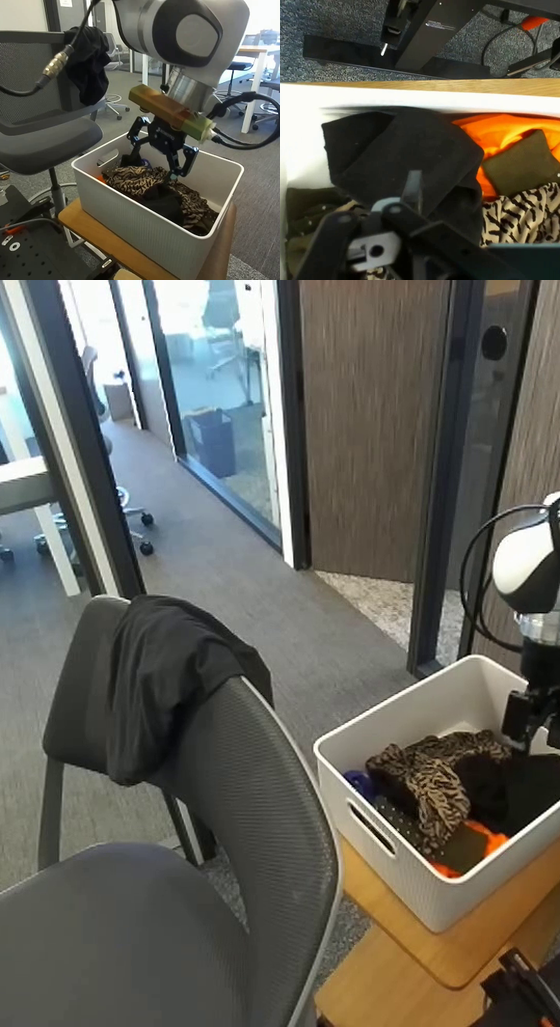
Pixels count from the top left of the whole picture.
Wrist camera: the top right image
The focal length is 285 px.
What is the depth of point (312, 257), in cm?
8.7
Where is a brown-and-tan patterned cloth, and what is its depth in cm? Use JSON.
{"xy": [529, 217], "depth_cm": 29.0}
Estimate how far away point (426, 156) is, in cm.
23.1
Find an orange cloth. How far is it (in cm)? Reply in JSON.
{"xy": [502, 129], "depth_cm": 28.2}
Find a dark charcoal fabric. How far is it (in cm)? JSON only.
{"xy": [412, 150], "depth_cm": 22.4}
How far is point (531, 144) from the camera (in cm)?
31.3
